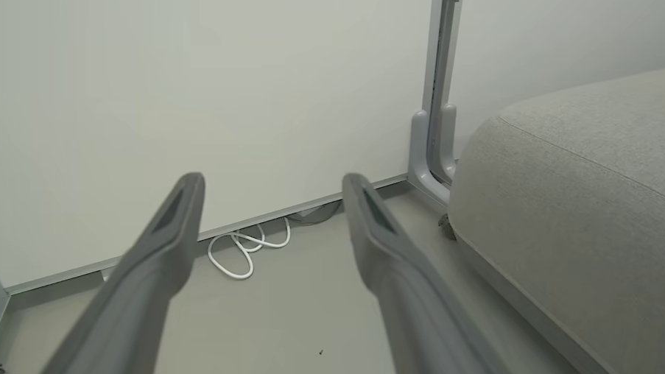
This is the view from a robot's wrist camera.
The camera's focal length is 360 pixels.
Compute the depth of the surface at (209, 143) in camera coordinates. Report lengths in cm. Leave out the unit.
67.5
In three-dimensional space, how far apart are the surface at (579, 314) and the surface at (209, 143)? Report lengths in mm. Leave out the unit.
625
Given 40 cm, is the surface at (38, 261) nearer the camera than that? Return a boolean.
False
